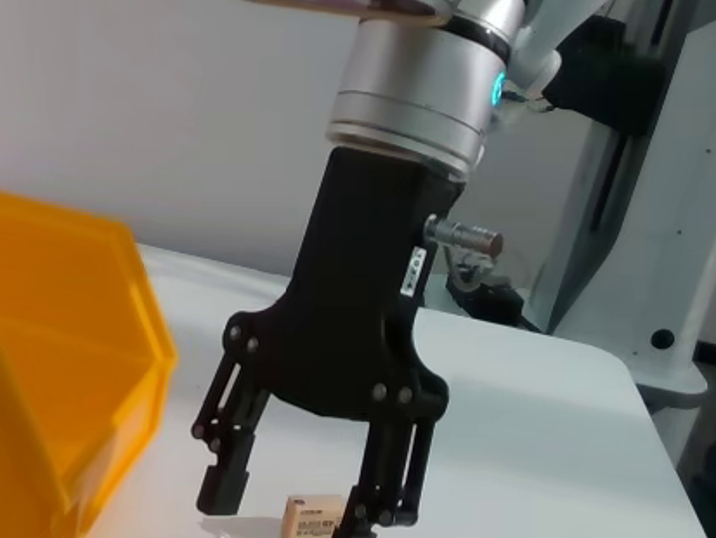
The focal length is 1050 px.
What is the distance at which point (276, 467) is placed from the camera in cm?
54.4

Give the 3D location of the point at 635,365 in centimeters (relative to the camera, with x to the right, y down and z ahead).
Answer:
(55.2, 19.3, 214.4)

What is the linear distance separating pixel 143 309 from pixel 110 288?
0.060 ft

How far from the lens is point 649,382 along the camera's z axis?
83.16 inches

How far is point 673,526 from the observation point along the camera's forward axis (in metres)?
0.584

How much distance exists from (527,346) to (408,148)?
17.91 inches

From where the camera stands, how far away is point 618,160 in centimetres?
205.5

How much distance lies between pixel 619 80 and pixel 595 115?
0.076 metres

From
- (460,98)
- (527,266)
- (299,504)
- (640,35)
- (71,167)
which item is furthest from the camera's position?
(527,266)

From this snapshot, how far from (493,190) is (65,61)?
6.182 ft

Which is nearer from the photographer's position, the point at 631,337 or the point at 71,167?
the point at 71,167

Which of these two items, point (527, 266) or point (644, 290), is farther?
point (527, 266)

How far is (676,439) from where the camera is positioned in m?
2.148

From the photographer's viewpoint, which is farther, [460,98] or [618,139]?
[618,139]

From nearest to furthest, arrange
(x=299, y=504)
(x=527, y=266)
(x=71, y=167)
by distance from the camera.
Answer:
(x=299, y=504), (x=71, y=167), (x=527, y=266)

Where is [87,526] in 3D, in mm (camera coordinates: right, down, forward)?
(-109, 104, 420)

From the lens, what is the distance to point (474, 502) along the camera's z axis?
21.93 inches

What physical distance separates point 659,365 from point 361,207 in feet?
6.202

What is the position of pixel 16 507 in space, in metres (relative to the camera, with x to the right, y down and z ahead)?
(-0.126, 0.088, 0.383)

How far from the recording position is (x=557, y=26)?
186.6cm

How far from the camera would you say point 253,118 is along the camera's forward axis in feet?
2.681

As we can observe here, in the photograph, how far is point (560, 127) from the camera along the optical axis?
2.484m

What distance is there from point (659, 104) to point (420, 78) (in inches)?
68.43
